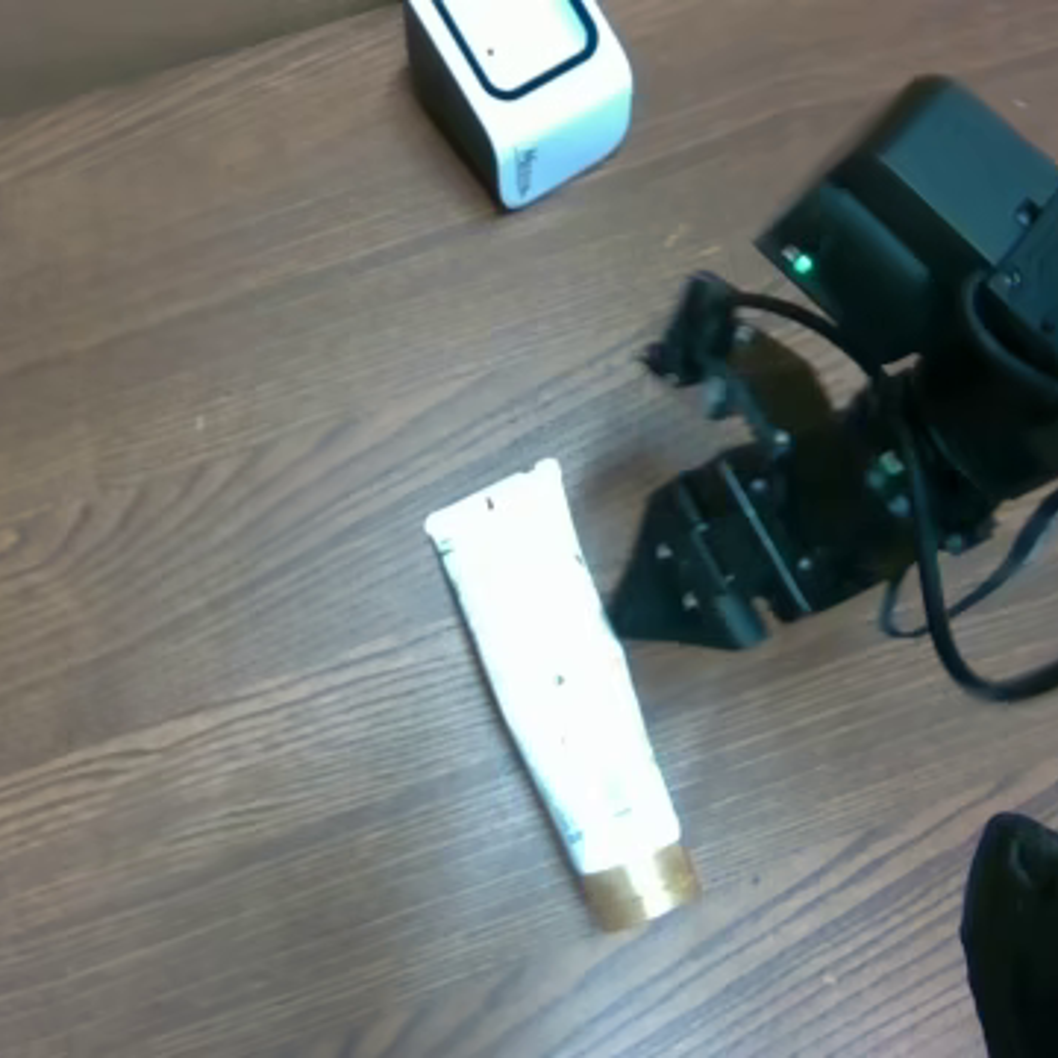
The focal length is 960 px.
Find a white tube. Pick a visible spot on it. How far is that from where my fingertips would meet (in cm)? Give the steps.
Where the fingertips would meet: at (437, 869), depth ≈ 9.5 cm
White tube: at (506, 542), depth ≈ 48.1 cm
Forward = object depth − fingertip depth = 48.1 − 9.5 = 38.6 cm
Right of the fingertips ≈ 3.1 cm
Down from the fingertips ≈ -2.9 cm
Straight-line distance = √(forward² + right² + down²) = √(38.6² + 3.1² + (-2.9)²) = 38.8 cm
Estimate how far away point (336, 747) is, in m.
0.468
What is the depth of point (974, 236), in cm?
26.0
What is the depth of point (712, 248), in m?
0.543
